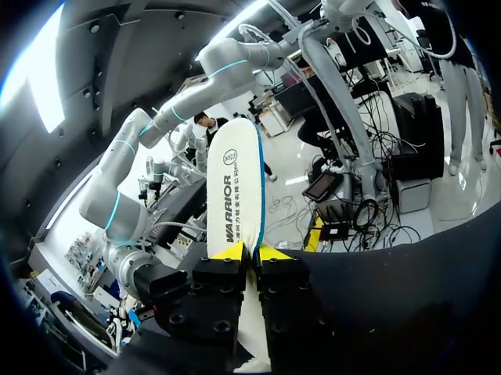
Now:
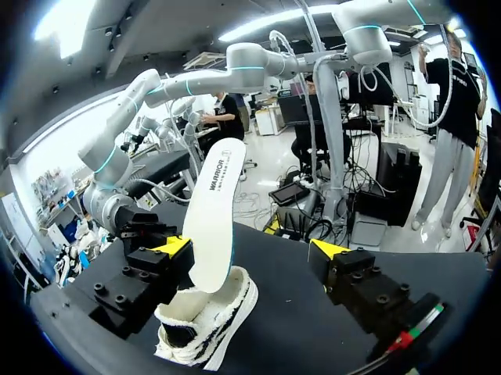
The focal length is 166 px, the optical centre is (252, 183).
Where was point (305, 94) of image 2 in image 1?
[302, 78]
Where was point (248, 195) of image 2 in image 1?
[281, 201]
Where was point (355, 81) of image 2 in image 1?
[345, 43]
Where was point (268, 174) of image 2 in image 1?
[294, 172]
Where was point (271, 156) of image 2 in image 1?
[289, 153]
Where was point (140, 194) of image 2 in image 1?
[171, 237]
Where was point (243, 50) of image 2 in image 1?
[216, 49]
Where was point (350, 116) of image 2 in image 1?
[353, 83]
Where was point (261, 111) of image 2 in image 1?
[264, 113]
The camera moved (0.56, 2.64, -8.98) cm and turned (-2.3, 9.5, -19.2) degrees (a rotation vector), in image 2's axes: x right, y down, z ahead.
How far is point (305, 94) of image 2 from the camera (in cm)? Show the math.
Match in image 1: (302, 78)
Lens distortion: too large to triangulate
Depth by eye ≈ 86.8 cm
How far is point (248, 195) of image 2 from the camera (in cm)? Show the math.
Match in image 1: (281, 201)
Lens distortion: small
Without the rotation = (281, 201) rotated by (2.3, -9.5, 19.2) degrees = (247, 198)
Shift in y = 198 - 195 = 3 px, too small to triangulate
Depth by eye ≈ 196.2 cm
